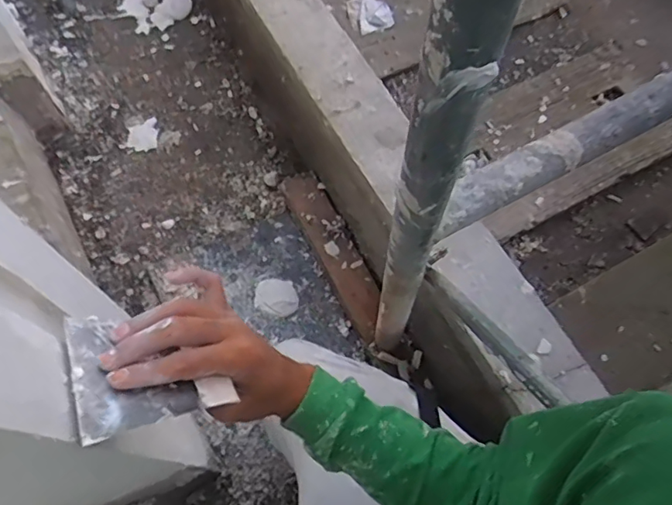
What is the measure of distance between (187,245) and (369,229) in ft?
1.108

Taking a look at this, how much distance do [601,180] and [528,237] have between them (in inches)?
10.05

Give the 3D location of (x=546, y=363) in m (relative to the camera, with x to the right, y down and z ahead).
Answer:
(0.269, 0.142, 0.690)

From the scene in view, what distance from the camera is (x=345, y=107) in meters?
0.842

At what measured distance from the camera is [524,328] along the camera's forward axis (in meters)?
0.707

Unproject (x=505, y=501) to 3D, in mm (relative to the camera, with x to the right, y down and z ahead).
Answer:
(130, 192, 418)

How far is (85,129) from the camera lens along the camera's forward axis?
1.086 metres

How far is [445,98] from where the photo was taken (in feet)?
0.965

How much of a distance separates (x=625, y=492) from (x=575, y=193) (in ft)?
4.192

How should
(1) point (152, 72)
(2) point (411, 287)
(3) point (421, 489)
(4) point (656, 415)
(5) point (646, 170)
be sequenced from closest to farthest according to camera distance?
(4) point (656, 415) < (3) point (421, 489) < (2) point (411, 287) < (1) point (152, 72) < (5) point (646, 170)

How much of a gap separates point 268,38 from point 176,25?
0.379m

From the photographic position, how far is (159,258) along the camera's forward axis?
966 millimetres

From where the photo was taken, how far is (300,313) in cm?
94.4

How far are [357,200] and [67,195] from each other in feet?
1.890

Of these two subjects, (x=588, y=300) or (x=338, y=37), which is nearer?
(x=338, y=37)

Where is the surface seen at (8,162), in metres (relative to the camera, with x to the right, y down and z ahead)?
(-0.513, -0.141, 0.848)

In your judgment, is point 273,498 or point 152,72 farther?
point 152,72

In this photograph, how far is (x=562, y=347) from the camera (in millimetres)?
695

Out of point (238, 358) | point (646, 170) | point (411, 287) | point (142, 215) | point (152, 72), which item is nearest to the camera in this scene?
point (238, 358)

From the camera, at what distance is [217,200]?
3.455ft

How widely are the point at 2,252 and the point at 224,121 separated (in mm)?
815

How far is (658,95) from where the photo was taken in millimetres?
515
